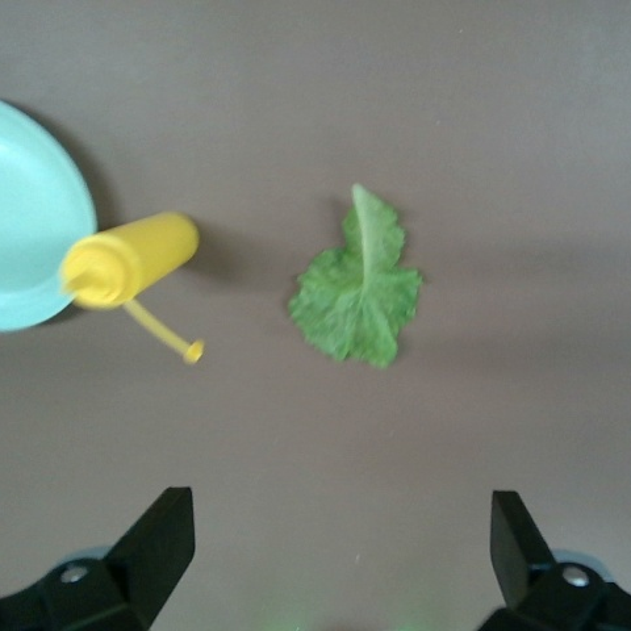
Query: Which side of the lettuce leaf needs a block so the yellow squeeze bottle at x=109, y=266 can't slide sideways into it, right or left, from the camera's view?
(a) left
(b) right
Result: a
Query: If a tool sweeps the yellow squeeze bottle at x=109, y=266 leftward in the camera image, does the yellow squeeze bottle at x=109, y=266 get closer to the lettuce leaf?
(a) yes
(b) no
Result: b
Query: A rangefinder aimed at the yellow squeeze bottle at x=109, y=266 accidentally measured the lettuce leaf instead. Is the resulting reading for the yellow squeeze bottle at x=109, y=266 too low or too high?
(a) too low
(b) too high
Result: b
